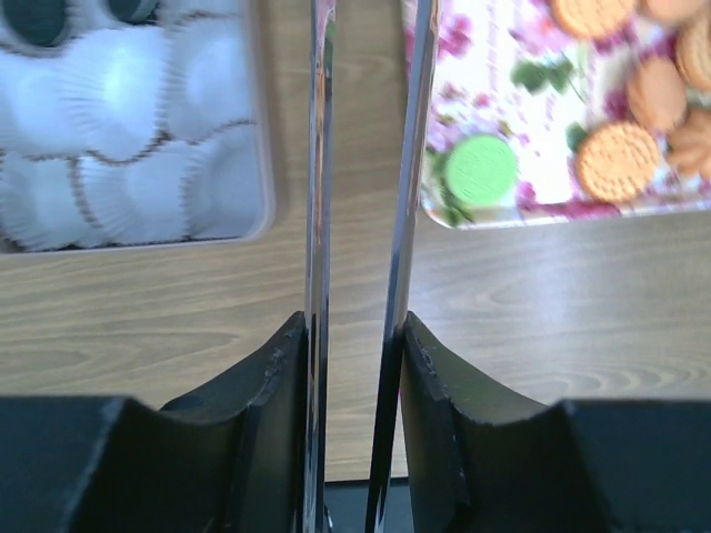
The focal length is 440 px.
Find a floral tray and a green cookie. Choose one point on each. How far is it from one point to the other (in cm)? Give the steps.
Floral tray: at (514, 80), depth ≈ 26.7 cm
Green cookie: at (480, 172), depth ≈ 27.4 cm
Offset across the image ≈ 5.9 cm
Depth offset = 27.4 - 26.7 = 0.7 cm
Straight-line distance = √(offset across the image² + depth offset²) = √(5.9² + 0.7²) = 5.9 cm
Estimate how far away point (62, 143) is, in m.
0.276
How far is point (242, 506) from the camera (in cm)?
6.7
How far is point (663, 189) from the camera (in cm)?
27.6
